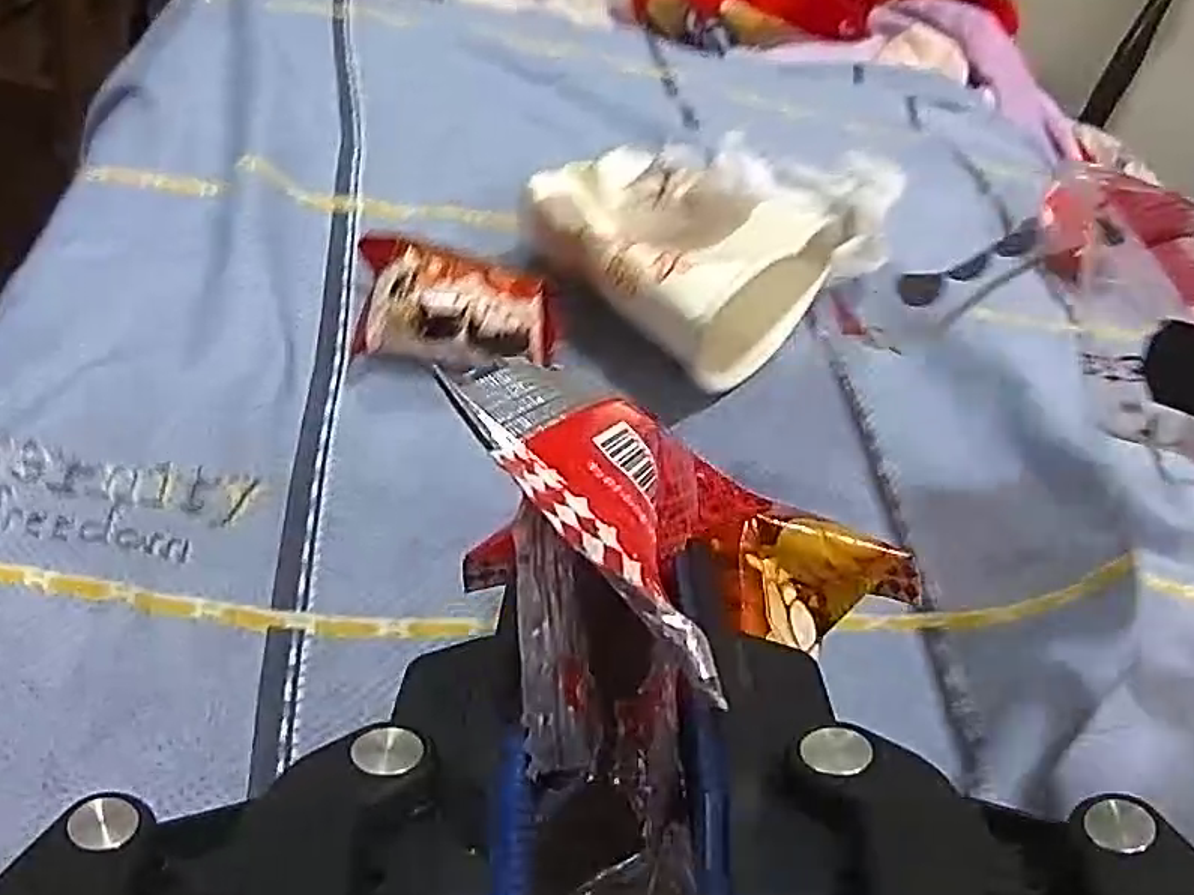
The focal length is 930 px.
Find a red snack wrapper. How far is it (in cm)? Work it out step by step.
Location: (433, 305)
Opposite edges: (370, 293), (555, 319)
Span in the image = √((555 − 370)² + (319 − 293)²) = 187 px
Actual span ≈ 5.1 cm
Distance from the camera = focal length × actual span / span in the image = 930 × 5.1 / 187 = 25.4 cm
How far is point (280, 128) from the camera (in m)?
0.323
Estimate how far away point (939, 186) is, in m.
0.445
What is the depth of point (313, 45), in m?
0.378
